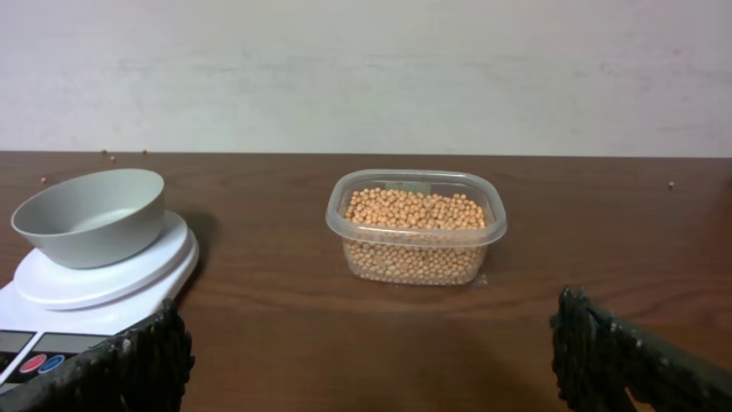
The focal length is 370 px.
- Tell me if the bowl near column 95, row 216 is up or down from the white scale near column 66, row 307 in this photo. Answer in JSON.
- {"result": "up"}
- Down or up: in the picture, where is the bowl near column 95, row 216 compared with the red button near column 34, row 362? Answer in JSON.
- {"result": "up"}
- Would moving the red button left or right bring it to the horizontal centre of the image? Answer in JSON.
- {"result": "right"}
